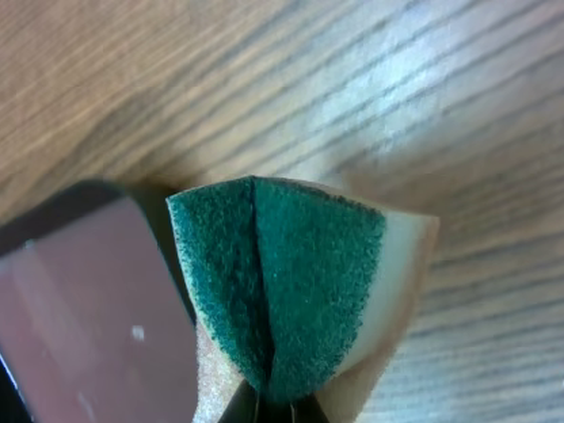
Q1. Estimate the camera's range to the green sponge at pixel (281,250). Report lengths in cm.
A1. roughly 8.6 cm

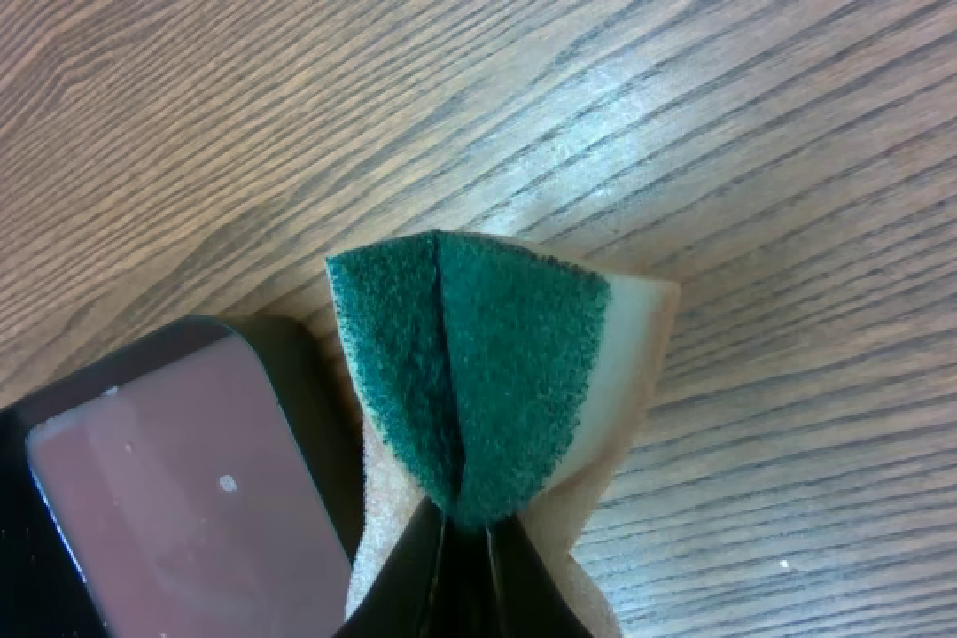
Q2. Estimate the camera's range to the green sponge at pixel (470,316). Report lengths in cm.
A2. roughly 8.6 cm

